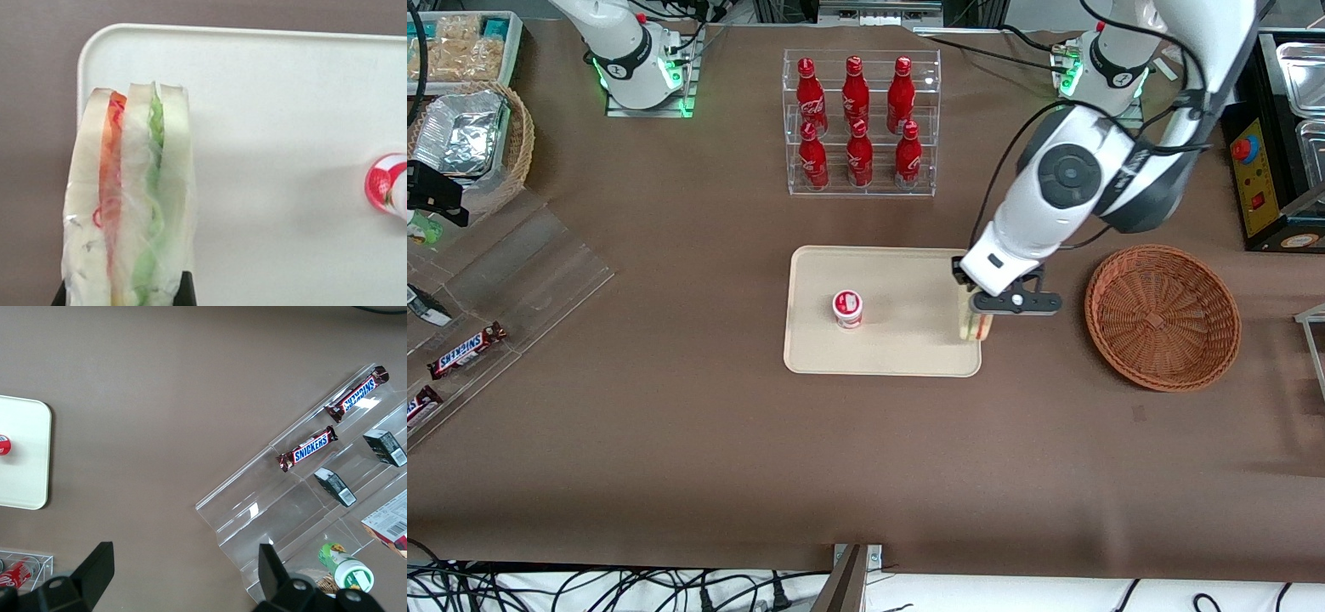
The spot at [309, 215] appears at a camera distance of 36 cm.
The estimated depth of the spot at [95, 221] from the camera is 15 cm.
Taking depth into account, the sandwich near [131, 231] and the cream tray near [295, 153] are 22 cm apart.
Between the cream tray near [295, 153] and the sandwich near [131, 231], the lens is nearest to the sandwich.
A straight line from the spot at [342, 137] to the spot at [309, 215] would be 7 cm long.
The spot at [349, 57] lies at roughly 34 cm from the camera.
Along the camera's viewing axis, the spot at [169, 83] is 32 cm out.
